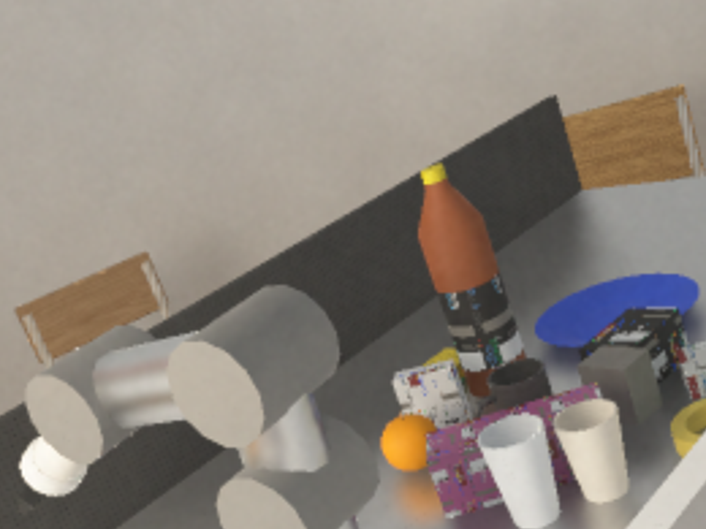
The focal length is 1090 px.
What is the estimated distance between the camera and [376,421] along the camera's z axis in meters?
1.497

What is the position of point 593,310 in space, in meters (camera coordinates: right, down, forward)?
(0.358, 0.069, 1.598)

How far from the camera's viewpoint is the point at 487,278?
4.604ft

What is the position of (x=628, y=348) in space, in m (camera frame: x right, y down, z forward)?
(0.325, 0.099, 1.260)

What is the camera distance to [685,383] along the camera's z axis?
1279 millimetres

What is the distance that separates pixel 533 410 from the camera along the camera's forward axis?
119.1cm

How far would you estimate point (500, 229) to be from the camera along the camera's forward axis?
207.6 centimetres

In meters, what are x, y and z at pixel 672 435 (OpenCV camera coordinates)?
(0.355, 0.191, 1.183)

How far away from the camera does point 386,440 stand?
1.300 metres

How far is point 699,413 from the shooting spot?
46.06 inches

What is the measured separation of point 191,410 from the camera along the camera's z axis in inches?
38.28

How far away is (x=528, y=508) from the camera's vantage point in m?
1.091
